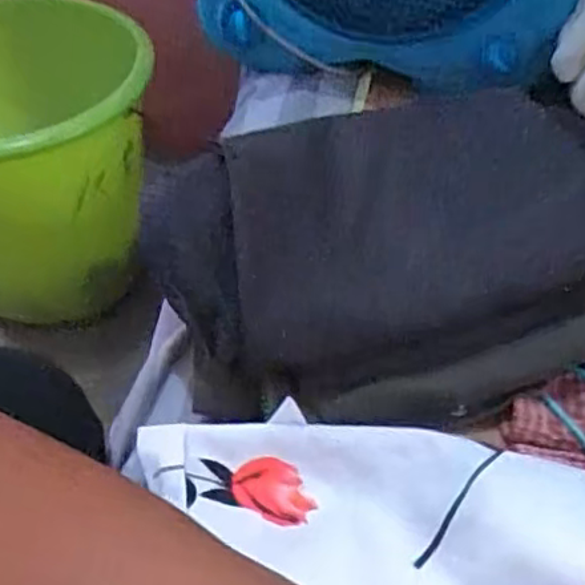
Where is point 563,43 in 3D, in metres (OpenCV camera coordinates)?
(0.221, -0.203, 0.663)

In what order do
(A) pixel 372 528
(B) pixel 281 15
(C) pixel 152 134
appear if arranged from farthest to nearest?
(C) pixel 152 134, (B) pixel 281 15, (A) pixel 372 528

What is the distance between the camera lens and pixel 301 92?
744mm

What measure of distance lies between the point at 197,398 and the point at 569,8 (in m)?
0.461

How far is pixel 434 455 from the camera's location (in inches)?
17.94

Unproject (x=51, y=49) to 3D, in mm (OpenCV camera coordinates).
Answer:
(-288, -287, 928)

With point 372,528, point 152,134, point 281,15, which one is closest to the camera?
point 372,528

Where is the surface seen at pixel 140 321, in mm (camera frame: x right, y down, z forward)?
(-213, 41, 1059)

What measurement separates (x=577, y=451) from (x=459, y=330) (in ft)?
0.359

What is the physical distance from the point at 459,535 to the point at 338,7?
0.561 metres

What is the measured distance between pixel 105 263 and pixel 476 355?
0.632 m

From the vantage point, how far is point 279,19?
0.710 m

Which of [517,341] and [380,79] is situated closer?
[517,341]

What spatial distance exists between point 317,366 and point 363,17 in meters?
0.454

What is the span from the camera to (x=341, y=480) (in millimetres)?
460

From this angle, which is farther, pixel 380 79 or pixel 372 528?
pixel 380 79

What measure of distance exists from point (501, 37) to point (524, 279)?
294 millimetres

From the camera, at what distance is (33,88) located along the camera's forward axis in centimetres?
93.0

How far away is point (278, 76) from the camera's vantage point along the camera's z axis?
76.2 centimetres

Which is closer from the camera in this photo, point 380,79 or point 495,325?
point 495,325

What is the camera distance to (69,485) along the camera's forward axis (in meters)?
0.222

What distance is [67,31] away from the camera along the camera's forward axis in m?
0.937

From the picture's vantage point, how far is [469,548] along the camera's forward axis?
1.415 feet
